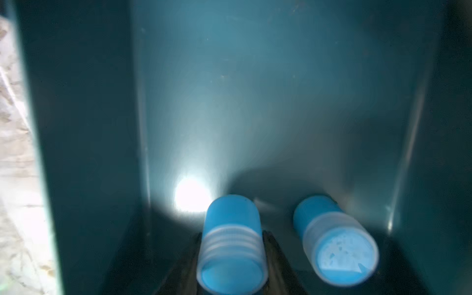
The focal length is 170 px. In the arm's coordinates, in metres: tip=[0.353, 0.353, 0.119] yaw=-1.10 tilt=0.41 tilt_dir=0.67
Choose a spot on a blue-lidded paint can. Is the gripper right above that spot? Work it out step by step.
Blue-lidded paint can: at (231, 265)
Spot straight below the gripper: (233, 240)
Error right in the image ≈ 0.001 m
Error up in the image ≈ 0.005 m, ignoring height (the point only appears below the landing spot because of the viewpoint)
Image right, in the arm's axes = (cos(yaw), sin(yaw)) = (cos(-1.10), sin(-1.10)) = (0.454, -0.891)
Image up, in the arm's axes = (-sin(yaw), cos(yaw)) = (0.891, 0.454)
Move = error right · image right + error up · image up = 0.001 · (0.454, -0.891) + 0.005 · (0.891, 0.454) = (0.005, 0.001) m
New position = tip + move = (0.353, 0.353) + (0.005, 0.001) = (0.358, 0.354) m
Distance to move = √(0.005² + 0.001²) = 0.005 m
Lined up (within 0.02 m)? 0.005 < 0.02, so yes
